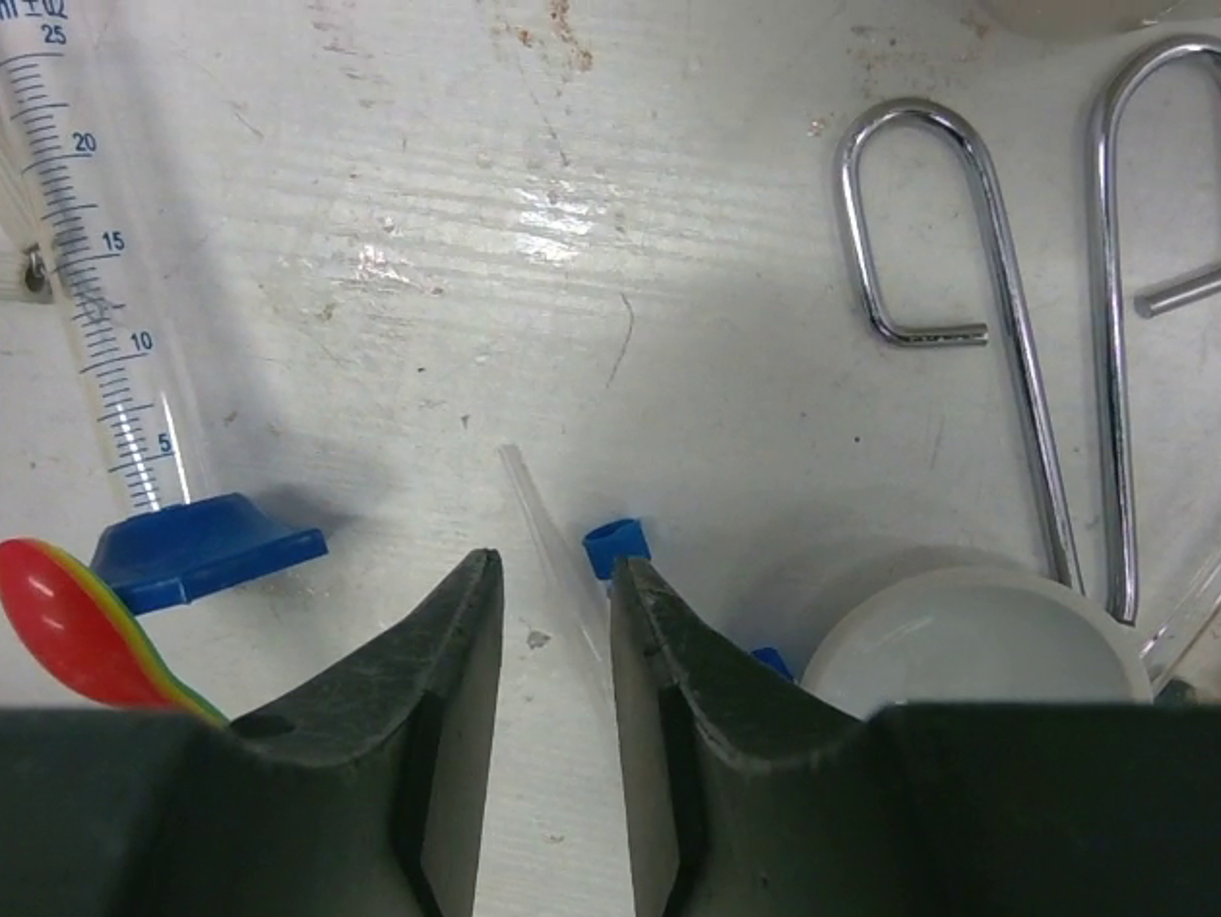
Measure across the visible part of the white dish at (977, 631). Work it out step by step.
True span ≈ 5.7 cm
Edges: (816, 648), (1128, 628)
Span in the image = √((1128 - 816)² + (648 - 628)²) = 313 px
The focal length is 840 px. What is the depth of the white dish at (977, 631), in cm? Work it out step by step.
Depth = focal length · true span / span in the image = 840 · 5.7 / 313 = 15.3 cm
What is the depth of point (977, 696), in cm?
16.4
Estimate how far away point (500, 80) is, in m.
0.171
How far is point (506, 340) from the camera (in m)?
0.180
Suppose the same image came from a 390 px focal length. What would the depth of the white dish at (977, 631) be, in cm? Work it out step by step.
Depth = focal length · true span / span in the image = 390 · 5.7 / 313 = 7.1 cm
